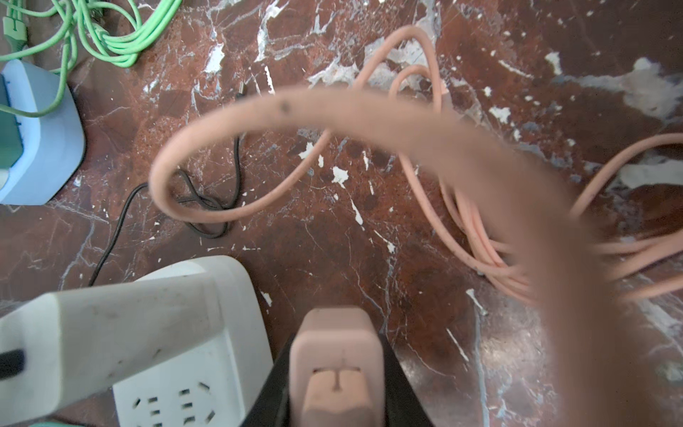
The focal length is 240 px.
### Looking at the white socket located at column 221, row 369, would the pink plug located at column 335, row 340 have to come closer to the camera or go farther from it to end up there?
farther

### The pink plug located at column 335, row 340 is fixed in place; which horizontal direction should the white charger located at column 104, row 333 be shifted to reach it?
right

### If the robot moves its gripper to the left, does the gripper head away from the white socket located at column 221, row 369?
No.

